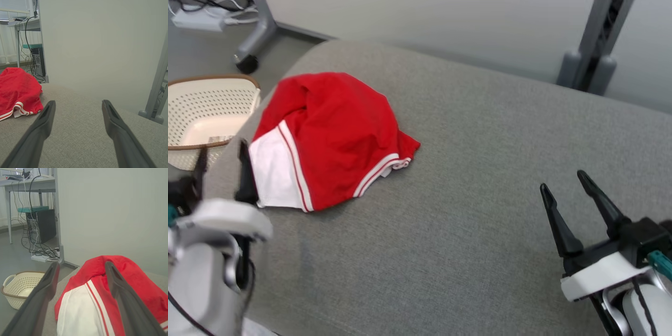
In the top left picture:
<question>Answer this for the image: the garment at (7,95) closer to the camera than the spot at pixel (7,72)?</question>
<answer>yes</answer>
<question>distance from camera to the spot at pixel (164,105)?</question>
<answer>The camera is 0.537 metres from the spot at pixel (164,105).</answer>
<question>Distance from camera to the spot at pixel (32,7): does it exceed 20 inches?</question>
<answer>yes</answer>
